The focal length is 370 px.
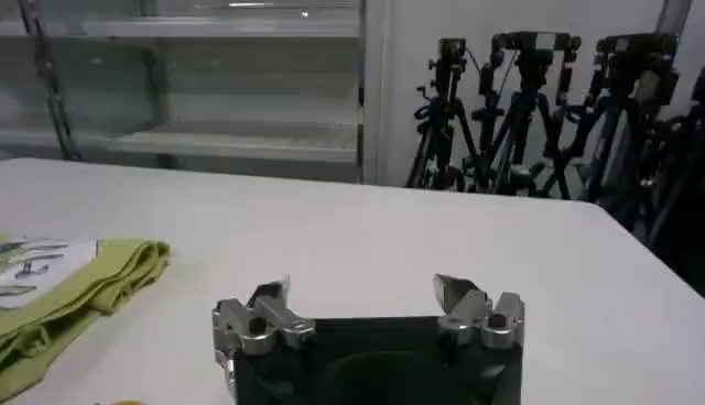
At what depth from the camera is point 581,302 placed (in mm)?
357

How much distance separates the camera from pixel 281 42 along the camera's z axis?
1379 millimetres

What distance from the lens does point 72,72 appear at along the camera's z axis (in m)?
1.131

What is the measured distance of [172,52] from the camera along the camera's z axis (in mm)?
1452

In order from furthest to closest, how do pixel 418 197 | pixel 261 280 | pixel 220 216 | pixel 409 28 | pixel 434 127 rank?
pixel 409 28 → pixel 434 127 → pixel 418 197 → pixel 220 216 → pixel 261 280

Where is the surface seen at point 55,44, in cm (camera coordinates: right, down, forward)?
(-89.9, -49.2, 107.8)

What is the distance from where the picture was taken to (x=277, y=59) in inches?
55.31

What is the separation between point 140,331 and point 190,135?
1127mm

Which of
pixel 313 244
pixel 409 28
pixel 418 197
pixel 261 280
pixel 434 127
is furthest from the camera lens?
pixel 409 28

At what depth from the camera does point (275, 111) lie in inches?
58.34

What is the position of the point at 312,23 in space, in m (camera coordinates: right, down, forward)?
(-0.124, -0.518, 1.012)

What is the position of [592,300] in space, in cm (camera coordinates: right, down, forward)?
(23.4, 9.1, 35.9)

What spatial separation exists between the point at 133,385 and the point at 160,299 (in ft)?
0.342

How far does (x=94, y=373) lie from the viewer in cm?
27.0

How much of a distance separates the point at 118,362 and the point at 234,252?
0.579 ft

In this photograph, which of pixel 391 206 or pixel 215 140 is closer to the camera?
pixel 391 206

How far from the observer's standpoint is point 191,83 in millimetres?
1486

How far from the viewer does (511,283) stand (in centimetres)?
38.6

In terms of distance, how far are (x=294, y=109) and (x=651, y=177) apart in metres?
1.218

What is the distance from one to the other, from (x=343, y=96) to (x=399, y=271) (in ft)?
3.722

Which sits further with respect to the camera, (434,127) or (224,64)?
(224,64)

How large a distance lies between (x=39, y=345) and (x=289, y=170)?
127.5 centimetres

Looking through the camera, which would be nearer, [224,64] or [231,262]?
[231,262]
